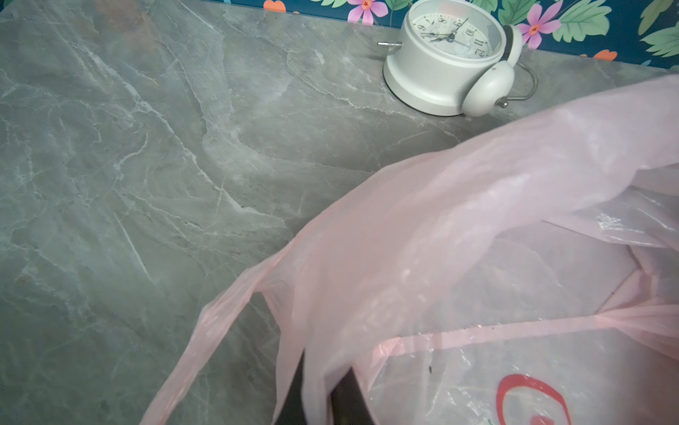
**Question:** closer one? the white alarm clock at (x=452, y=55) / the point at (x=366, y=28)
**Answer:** white alarm clock at (x=452, y=55)

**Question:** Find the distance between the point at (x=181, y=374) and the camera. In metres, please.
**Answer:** 0.148

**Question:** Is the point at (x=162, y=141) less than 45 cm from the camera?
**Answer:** Yes.

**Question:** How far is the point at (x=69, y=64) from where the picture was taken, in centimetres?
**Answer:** 24.7

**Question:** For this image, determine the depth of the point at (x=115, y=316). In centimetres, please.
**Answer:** 15.8

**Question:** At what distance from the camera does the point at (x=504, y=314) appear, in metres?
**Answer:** 0.176

